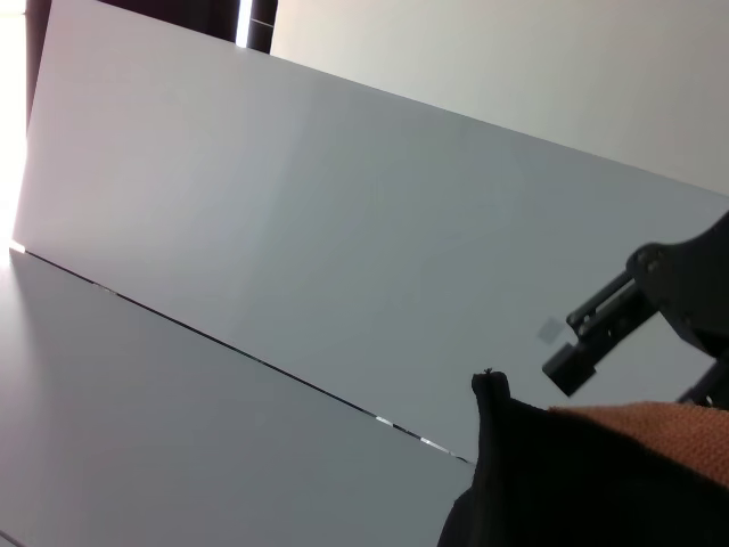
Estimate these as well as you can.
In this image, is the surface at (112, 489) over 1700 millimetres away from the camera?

No

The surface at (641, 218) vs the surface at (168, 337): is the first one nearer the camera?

Yes

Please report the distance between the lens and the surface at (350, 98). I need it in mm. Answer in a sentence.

The scene depth at the surface at (350, 98) is 858 millimetres.

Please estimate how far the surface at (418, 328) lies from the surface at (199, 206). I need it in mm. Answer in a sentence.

distance from the surface at (418, 328) to the surface at (199, 206) is roughly 347 millimetres

